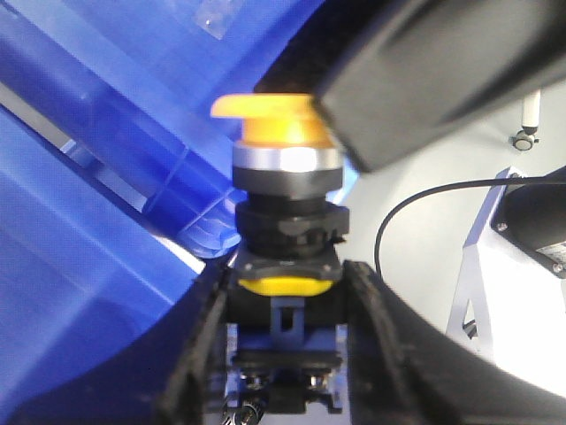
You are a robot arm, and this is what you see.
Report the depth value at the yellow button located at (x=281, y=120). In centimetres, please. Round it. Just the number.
10
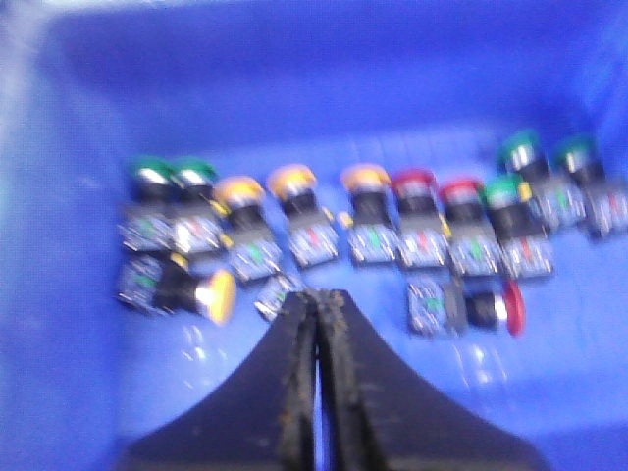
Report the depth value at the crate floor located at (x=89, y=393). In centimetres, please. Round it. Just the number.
29
